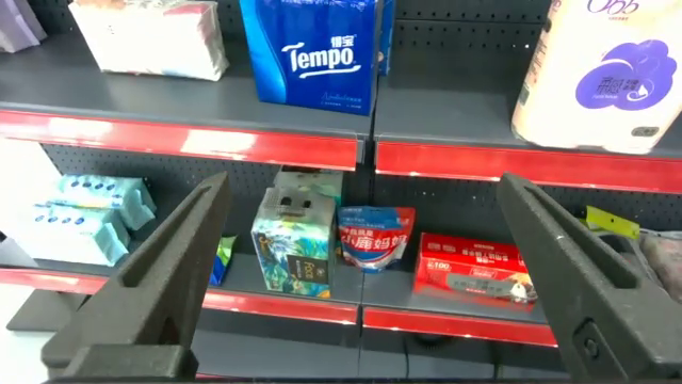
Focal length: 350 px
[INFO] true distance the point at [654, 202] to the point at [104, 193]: 1280 millimeters
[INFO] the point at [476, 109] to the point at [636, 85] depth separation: 124 millimeters
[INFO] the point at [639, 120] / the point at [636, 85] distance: 42 millimeters
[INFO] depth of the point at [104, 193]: 830 millimeters
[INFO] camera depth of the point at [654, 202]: 783 millimeters
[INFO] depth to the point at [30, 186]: 1013 millimeters
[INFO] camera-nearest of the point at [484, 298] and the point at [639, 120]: the point at [639, 120]
